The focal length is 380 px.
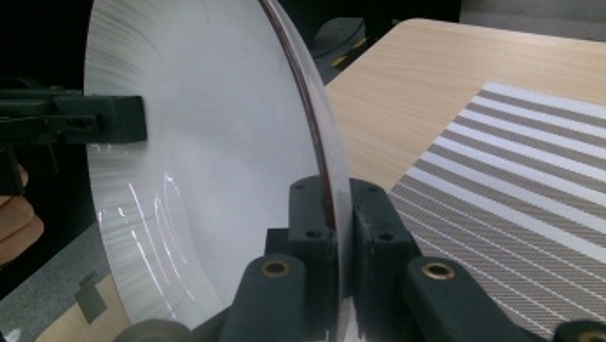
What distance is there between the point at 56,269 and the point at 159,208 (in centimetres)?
127.4

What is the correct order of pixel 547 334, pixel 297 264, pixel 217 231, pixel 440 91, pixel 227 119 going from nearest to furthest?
pixel 297 264, pixel 227 119, pixel 217 231, pixel 547 334, pixel 440 91

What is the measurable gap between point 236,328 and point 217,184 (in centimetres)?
13.0

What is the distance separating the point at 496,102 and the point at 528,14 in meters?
1.520

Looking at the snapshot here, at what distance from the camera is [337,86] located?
1.574 ft

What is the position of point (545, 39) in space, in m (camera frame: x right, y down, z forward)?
(0.267, -0.145, 0.423)

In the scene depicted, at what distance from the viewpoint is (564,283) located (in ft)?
0.812

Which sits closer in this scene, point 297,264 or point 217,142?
point 297,264

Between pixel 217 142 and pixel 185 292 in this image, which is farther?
pixel 185 292

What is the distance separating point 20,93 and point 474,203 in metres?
0.317

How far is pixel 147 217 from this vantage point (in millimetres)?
203

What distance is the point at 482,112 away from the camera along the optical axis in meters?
0.375

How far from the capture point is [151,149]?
0.657ft

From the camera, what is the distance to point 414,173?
348 millimetres

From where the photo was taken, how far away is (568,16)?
4.911 feet

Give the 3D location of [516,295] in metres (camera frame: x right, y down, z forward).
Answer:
(0.143, 0.084, 0.251)

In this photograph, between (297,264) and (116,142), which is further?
(116,142)

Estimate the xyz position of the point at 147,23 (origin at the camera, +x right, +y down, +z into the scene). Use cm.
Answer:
(-6.9, -6.5, 16.8)

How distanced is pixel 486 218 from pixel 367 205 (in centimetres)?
24.2

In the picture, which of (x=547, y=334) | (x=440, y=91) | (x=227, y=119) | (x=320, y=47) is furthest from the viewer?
(x=320, y=47)

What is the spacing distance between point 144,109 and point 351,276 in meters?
0.153

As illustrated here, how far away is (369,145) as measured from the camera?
0.391 metres

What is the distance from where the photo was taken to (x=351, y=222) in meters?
0.091
